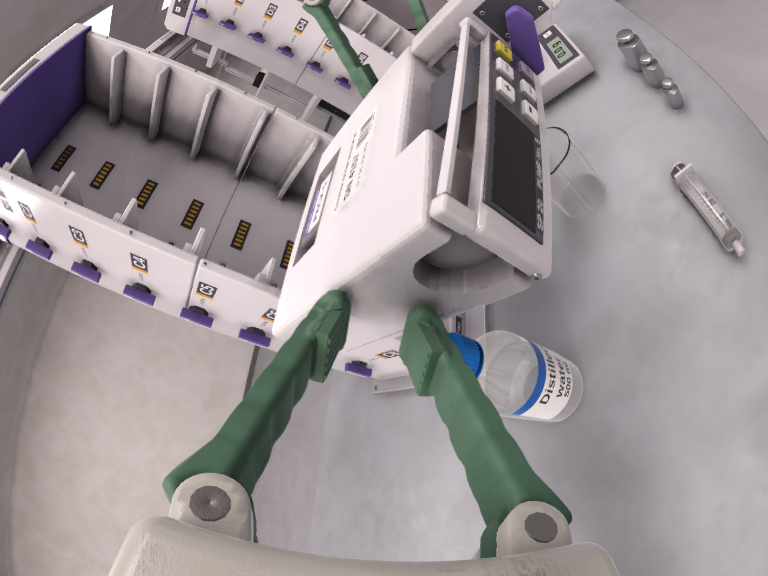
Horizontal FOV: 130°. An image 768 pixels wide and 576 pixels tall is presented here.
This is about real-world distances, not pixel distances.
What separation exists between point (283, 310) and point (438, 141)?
0.162 m

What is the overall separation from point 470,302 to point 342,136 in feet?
0.679

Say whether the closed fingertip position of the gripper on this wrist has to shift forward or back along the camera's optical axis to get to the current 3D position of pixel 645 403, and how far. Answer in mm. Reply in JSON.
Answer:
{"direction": "forward", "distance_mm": 56}

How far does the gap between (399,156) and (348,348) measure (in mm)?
155

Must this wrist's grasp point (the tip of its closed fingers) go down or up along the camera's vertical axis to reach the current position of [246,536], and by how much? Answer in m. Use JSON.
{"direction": "down", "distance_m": 0.029}

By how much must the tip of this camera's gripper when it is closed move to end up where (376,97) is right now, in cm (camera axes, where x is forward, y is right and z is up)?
(6.1, -0.2, 16.9)

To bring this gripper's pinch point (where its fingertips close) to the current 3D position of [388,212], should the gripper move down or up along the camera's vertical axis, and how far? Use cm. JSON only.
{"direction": "up", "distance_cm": 5.1}

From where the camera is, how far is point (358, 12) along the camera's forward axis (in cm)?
70.5

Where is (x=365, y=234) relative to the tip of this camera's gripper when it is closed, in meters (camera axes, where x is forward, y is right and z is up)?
(-0.024, -0.004, 0.044)

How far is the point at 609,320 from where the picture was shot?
29.5 cm

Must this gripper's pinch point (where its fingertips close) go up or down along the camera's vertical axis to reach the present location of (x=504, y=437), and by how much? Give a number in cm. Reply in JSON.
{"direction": "down", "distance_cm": 2.8}

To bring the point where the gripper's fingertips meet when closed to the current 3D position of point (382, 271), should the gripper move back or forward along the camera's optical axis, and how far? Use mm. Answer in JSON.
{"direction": "back", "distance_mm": 32}

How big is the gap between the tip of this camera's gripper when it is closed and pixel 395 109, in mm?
127

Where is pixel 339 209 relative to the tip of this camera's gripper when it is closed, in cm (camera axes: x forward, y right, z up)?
(2.6, -2.3, 6.8)

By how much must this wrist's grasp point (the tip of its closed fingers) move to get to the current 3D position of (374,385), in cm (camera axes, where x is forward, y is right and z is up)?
(42.2, -1.3, -15.7)

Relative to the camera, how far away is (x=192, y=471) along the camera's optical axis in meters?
0.064

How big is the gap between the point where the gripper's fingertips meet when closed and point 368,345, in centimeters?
7.1

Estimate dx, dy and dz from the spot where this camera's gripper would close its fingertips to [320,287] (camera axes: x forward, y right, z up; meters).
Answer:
(0.006, -0.030, 0.020)

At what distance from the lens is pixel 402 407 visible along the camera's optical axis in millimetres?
523

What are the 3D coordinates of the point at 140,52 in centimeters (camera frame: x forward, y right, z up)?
(28.2, -31.5, 30.4)
